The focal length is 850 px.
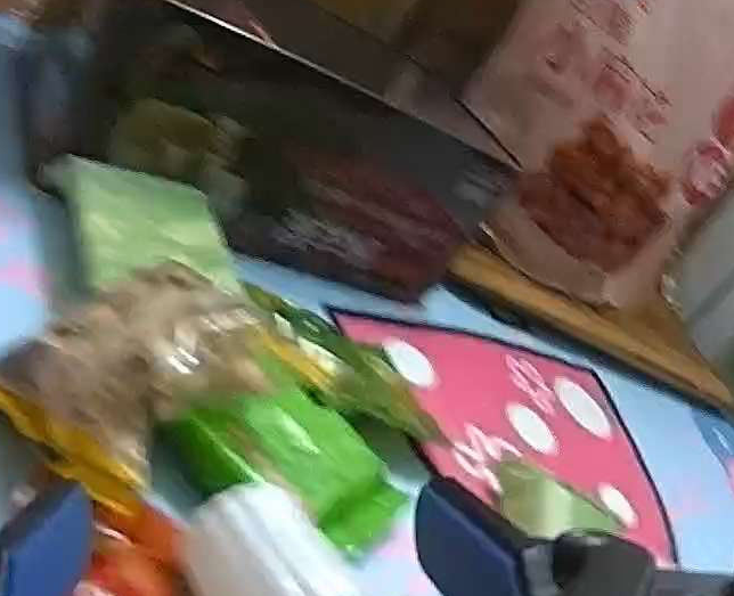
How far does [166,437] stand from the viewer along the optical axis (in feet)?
0.730

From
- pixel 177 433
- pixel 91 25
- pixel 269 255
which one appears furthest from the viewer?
pixel 269 255

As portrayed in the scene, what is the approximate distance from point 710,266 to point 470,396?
1.565ft

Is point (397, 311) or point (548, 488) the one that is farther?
point (397, 311)

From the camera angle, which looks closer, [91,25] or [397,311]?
[91,25]

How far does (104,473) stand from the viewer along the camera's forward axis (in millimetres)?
182

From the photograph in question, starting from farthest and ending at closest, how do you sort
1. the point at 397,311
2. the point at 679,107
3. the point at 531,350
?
1. the point at 679,107
2. the point at 531,350
3. the point at 397,311

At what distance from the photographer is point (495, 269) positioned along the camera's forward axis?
47.5 centimetres

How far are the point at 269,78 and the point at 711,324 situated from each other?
594 mm

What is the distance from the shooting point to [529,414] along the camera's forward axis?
15.18 inches

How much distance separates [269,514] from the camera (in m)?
0.183

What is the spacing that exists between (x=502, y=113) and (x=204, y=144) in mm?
236

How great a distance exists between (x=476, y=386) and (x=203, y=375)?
0.191m

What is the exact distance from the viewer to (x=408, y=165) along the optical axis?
0.343m

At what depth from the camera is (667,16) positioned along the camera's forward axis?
1.552ft

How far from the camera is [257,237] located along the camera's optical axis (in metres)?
0.335

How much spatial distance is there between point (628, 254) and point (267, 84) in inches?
12.67

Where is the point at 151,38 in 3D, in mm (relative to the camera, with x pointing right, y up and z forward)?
(-69, 86, 263)

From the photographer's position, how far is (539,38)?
46.4cm

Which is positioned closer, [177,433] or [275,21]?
[177,433]

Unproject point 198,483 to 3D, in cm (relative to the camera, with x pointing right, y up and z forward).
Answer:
(-4.6, -5.1, 22.7)

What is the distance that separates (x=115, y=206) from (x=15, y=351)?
82 millimetres

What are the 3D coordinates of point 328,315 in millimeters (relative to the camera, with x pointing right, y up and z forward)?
(-15, -7, 344)
